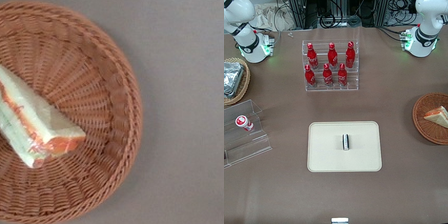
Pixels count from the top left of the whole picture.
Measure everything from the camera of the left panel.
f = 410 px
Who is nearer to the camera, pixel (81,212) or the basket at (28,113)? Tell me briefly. The basket at (28,113), it seems.
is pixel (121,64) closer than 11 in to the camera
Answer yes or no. No.
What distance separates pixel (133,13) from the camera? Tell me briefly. Depth: 21.6 in.
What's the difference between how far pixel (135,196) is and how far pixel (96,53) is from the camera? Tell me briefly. It's 3.1 in farther away.
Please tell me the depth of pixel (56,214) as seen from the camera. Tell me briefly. Somewhere near 21.7 in.
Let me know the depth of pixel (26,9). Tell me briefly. 19.3 in from the camera.
